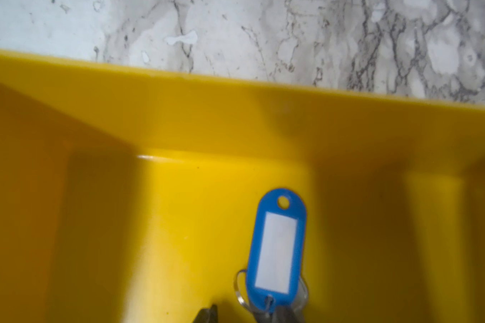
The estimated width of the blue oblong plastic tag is 2 centimeters.
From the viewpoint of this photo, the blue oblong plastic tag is 10 centimeters away.
